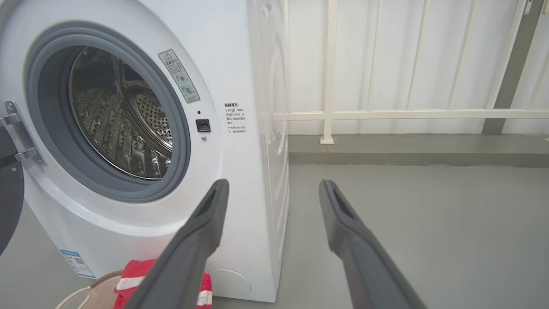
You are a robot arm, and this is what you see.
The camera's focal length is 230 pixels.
Measured from the camera, the closer of the white railing at (387, 114) and the cream basket at (92, 298) is the cream basket.
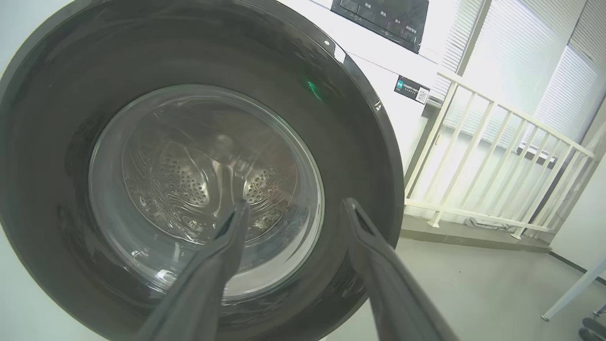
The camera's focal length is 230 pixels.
Measured from the camera, the closer of the door at (57, 142) and the surface at (495, 160) is the door at (57, 142).
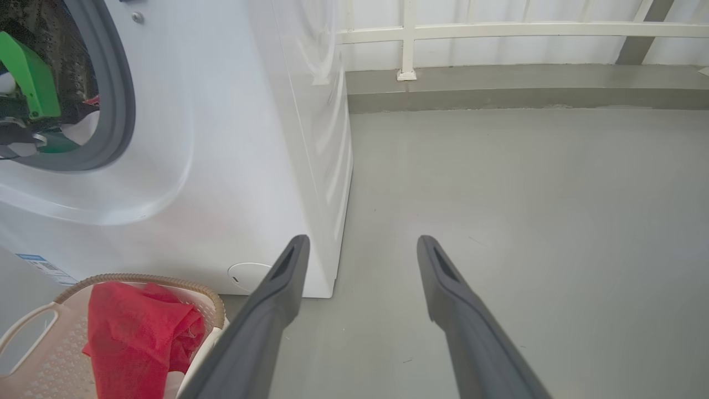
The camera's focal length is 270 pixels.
Measured from the camera, the closer of the white railing at (498, 31) and the surface at (633, 354) is the surface at (633, 354).
